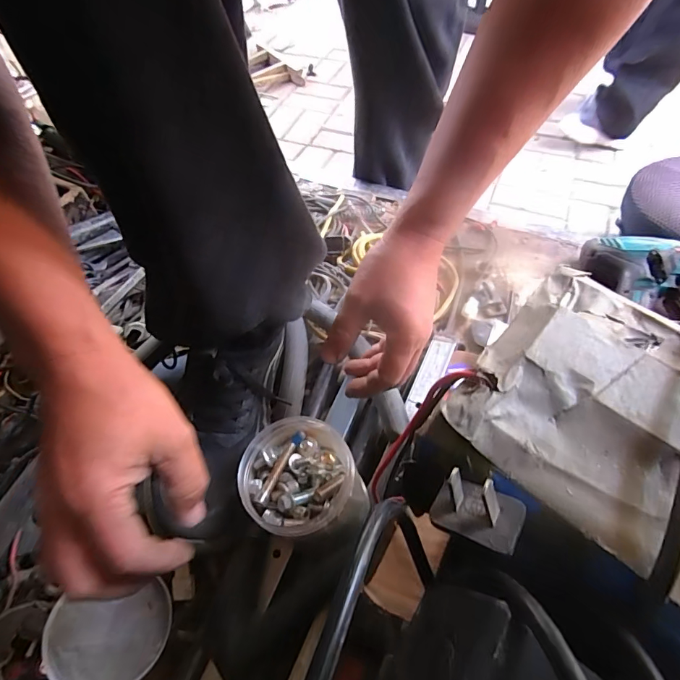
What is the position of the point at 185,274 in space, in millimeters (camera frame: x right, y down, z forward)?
(-95, -40, 257)

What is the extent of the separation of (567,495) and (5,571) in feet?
1.433

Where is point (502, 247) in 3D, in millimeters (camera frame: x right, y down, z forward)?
(233, -133, 602)

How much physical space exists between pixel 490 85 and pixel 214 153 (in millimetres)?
187

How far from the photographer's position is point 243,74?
209 millimetres

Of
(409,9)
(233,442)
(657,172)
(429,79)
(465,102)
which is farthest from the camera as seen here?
(657,172)

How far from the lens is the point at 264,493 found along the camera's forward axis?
304 mm

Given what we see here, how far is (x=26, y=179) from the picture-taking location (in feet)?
0.768

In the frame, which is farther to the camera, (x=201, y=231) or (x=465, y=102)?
(x=465, y=102)

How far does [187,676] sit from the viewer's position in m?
0.310

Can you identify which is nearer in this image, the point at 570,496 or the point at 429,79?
the point at 570,496

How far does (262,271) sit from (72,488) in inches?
6.82

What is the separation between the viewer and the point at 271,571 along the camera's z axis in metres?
0.339

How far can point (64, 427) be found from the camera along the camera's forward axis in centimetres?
21.1

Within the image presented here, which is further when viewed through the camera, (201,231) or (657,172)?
(657,172)

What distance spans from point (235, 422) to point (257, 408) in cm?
2.5

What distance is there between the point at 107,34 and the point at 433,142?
0.691ft

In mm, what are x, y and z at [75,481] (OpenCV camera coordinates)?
(-127, 68, 200)

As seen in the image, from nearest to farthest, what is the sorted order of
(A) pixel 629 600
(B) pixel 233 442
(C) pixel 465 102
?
(A) pixel 629 600 → (C) pixel 465 102 → (B) pixel 233 442

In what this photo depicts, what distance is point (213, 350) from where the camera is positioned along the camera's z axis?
32.0 centimetres

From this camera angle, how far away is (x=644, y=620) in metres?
0.122

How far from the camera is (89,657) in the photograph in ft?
0.999

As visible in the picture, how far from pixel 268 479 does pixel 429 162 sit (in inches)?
10.28
